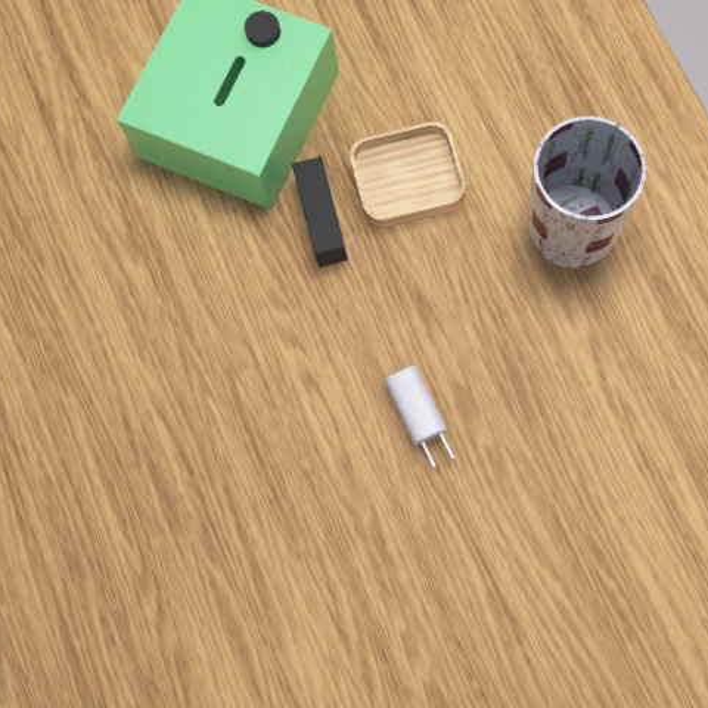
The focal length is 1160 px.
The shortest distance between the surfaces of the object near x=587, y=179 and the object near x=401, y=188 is 1.8 in.
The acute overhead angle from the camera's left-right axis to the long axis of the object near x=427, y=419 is 66 deg.
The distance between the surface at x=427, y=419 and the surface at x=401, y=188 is 6.5 in.
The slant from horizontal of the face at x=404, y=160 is 0 deg.
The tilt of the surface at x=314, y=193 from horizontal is 0 deg.
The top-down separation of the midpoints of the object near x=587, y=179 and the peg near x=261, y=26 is 9.2 in.
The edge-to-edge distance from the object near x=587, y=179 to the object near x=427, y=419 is 4.5 in.
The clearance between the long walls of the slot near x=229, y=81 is 0.3 in.
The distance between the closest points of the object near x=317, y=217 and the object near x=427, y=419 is 3.4 in.
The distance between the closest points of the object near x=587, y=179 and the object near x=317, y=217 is 4.8 in.
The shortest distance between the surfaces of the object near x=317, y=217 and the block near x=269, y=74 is 0.2 in.
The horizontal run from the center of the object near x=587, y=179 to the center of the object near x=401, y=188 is 4.6 in.
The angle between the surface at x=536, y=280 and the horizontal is 0 deg.
